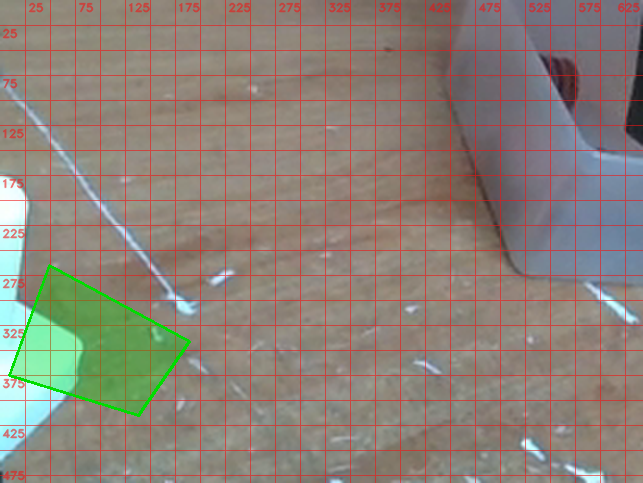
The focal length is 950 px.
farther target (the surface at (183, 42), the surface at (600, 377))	the surface at (183, 42)
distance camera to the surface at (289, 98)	0.414 m
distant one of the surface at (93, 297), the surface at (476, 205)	the surface at (476, 205)
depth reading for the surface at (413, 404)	0.314 m
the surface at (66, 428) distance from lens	0.277 m
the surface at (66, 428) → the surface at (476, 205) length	0.193 m
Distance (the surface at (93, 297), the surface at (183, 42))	0.152 m
